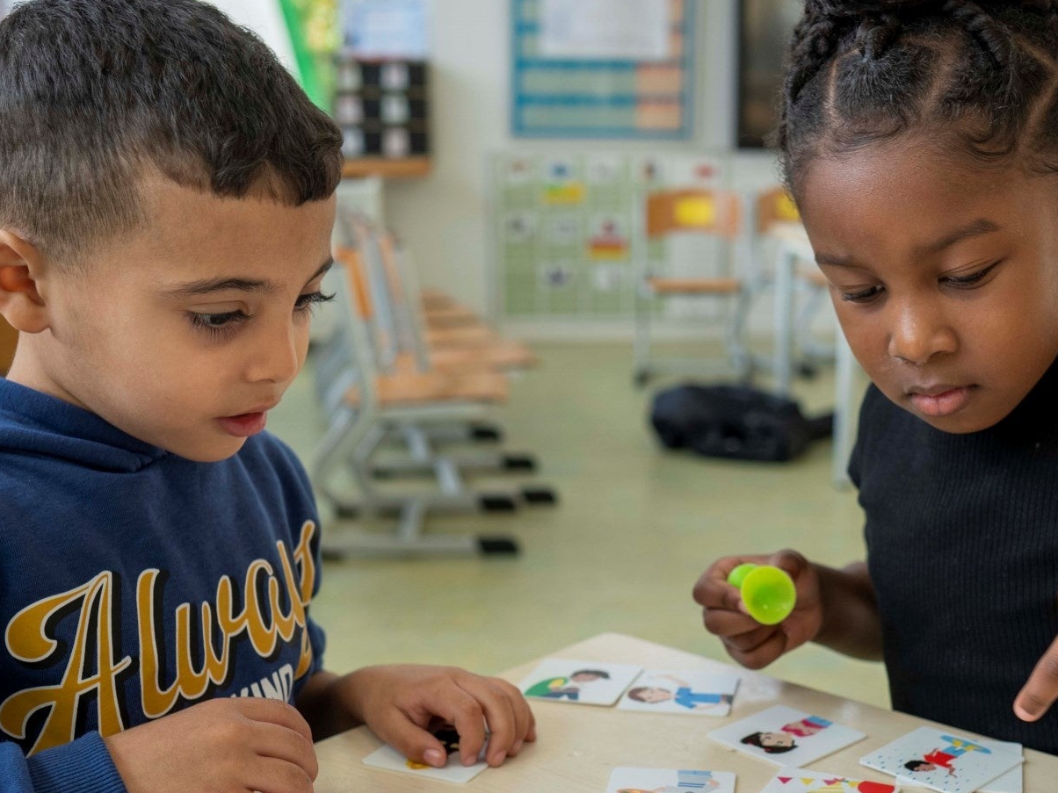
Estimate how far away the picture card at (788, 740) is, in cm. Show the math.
Edges: (711, 738), (864, 734)
True size ~ 9.8 cm
Size in the image = sqrt((864 - 711)**2 + (738 - 734)**2) = 153 px
Focal length ~ 1330 px
Depth = focal length * true size / size in the image = 1330 * 9.8 / 153 = 85.2 cm
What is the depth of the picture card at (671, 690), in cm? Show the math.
Edges: (625, 691), (734, 698)
True size ~ 7.6 cm
Size in the image = sqrt((734 - 625)**2 + (698 - 691)**2) = 109 px
Depth = focal length * true size / size in the image = 1330 * 7.6 / 109 = 92.7 cm
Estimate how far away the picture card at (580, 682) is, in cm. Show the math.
Edges: (526, 677), (629, 686)
True size ~ 7.3 cm
Size in the image = sqrt((629 - 526)**2 + (686 - 677)**2) = 103 px
Depth = focal length * true size / size in the image = 1330 * 7.3 / 103 = 94.3 cm
